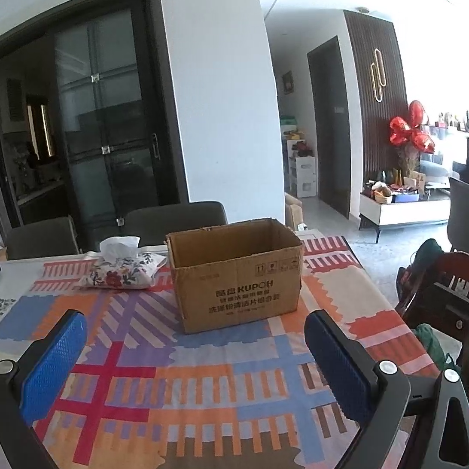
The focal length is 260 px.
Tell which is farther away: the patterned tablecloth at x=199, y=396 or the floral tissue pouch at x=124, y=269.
the floral tissue pouch
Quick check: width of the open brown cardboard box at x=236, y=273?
23 cm
